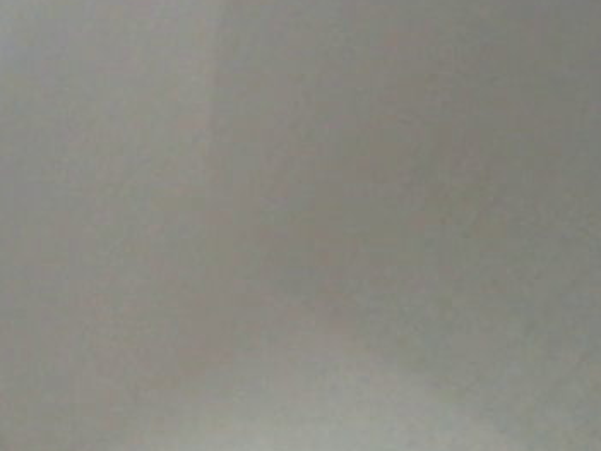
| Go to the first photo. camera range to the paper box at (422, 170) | 11.0 centimetres. |
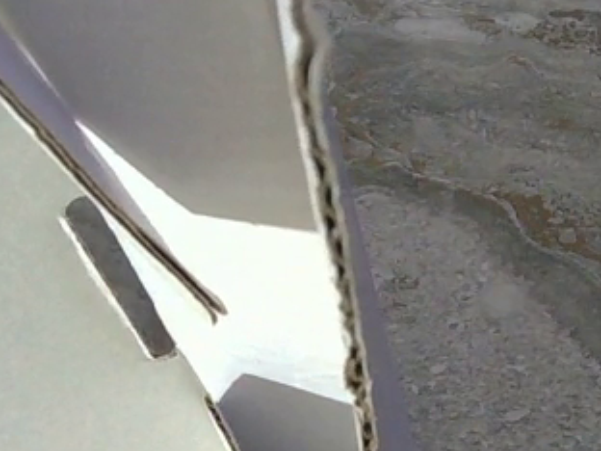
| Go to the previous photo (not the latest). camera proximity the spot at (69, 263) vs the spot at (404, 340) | The spot at (404, 340). |
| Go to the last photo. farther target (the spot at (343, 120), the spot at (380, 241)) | The spot at (343, 120). |
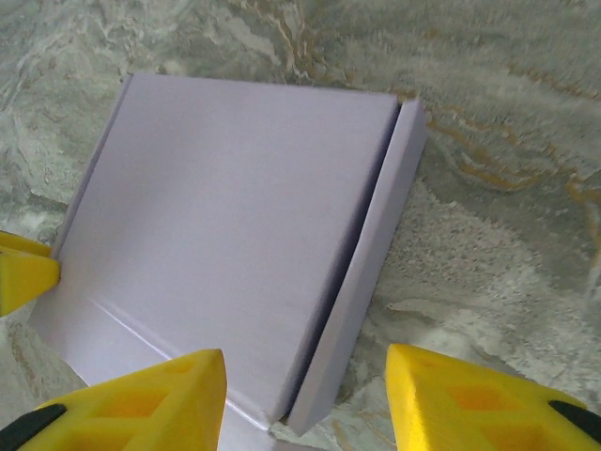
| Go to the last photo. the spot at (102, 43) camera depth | 35.4 centimetres. |
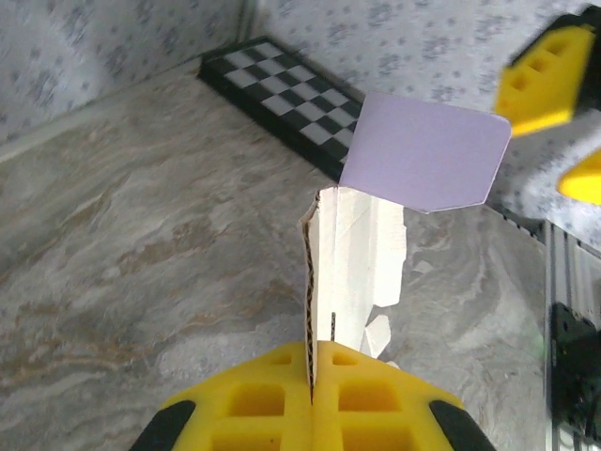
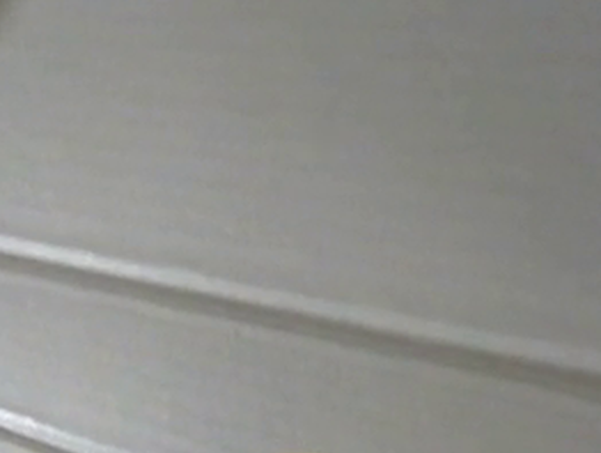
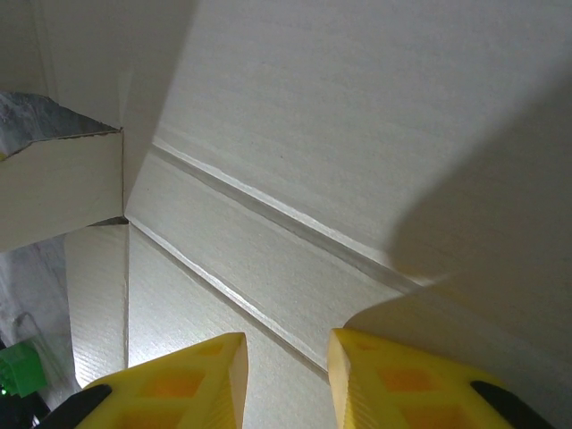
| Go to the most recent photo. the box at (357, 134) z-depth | 7.8 centimetres. |
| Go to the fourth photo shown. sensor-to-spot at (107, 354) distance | 33.4 centimetres. |
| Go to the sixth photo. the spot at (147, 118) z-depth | 12.5 centimetres. |
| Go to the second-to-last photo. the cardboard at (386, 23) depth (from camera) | 12.4 centimetres. |
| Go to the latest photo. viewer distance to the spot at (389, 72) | 7.1 centimetres. |
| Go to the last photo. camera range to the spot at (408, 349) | 7.7 centimetres. |
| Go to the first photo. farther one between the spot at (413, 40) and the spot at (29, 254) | The spot at (29, 254). |
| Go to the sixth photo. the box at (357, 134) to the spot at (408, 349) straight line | 4.9 centimetres. |
